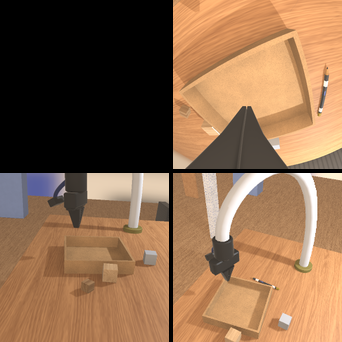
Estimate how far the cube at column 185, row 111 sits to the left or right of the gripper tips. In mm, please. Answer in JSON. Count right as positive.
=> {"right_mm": -183}
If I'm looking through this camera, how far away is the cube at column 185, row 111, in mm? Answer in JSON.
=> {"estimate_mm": 222}
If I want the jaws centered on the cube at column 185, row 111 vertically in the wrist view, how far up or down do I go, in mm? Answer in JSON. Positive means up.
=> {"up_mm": -106}
